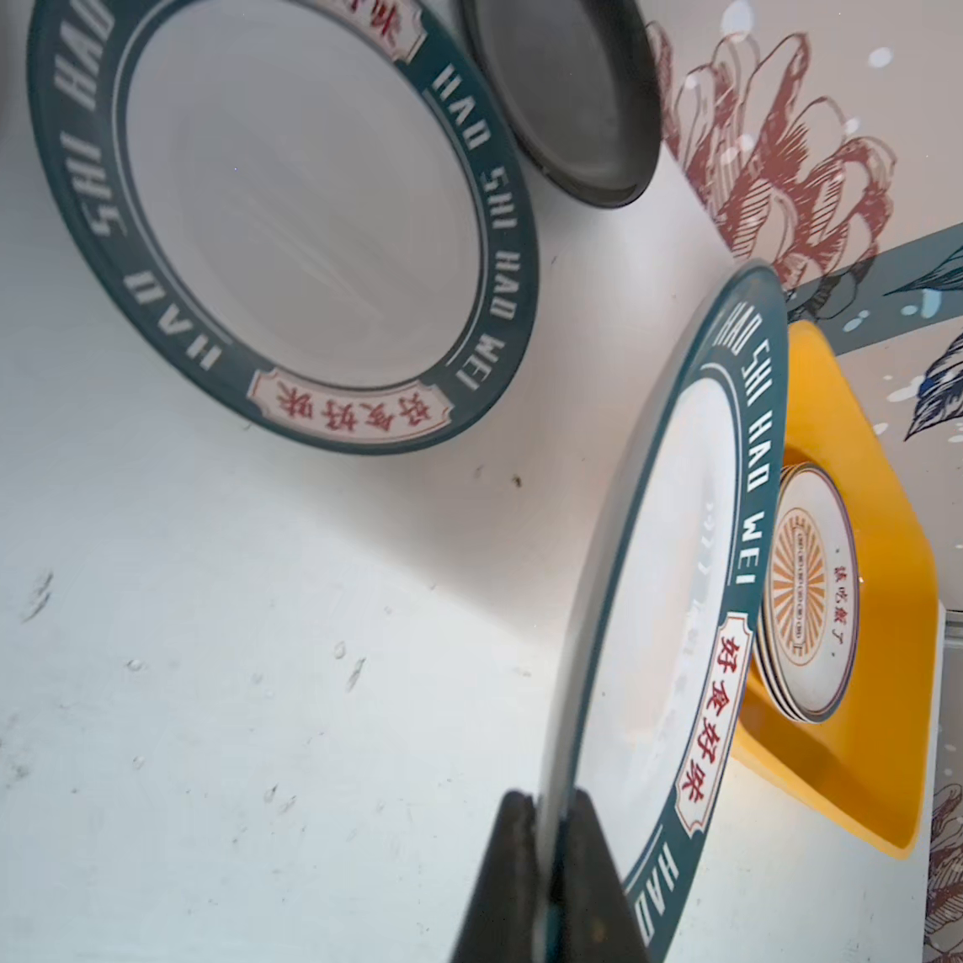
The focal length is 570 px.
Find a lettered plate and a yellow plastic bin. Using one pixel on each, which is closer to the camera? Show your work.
Lettered plate: at (278, 152), depth ≈ 20.8 cm
Yellow plastic bin: at (850, 763), depth ≈ 49.8 cm
Depths: 20.8 < 49.8
Answer: lettered plate
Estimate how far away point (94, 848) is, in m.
0.162
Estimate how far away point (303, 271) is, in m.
0.212
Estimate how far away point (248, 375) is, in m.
0.186
